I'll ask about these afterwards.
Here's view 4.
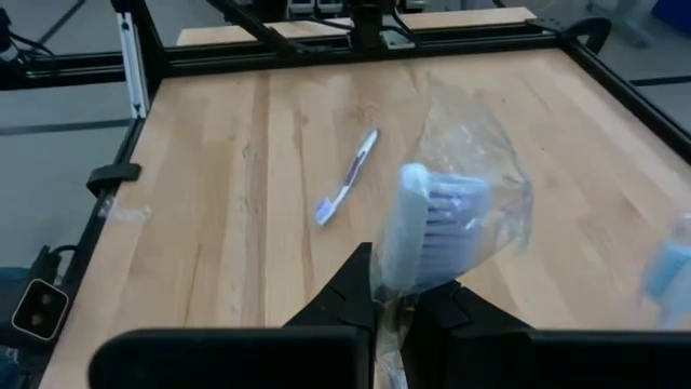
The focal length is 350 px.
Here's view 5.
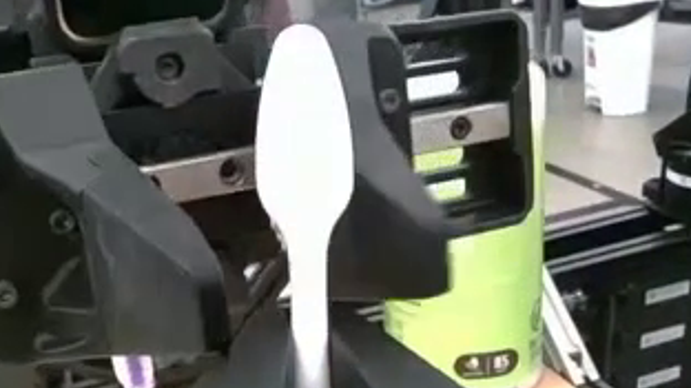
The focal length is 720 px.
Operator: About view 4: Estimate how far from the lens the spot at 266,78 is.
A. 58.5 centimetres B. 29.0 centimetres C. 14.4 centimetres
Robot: A
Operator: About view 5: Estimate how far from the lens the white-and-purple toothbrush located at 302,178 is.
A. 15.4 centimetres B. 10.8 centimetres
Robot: B
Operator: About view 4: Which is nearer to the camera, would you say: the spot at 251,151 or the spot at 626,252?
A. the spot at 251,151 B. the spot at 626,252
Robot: B
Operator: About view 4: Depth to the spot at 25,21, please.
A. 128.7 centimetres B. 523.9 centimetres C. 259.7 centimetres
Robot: C
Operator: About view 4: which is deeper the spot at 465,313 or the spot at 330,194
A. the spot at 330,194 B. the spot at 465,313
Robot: A
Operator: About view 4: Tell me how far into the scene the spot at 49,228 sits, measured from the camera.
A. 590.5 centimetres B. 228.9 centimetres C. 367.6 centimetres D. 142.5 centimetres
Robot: D
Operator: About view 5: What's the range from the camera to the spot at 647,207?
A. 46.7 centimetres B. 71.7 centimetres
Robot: B
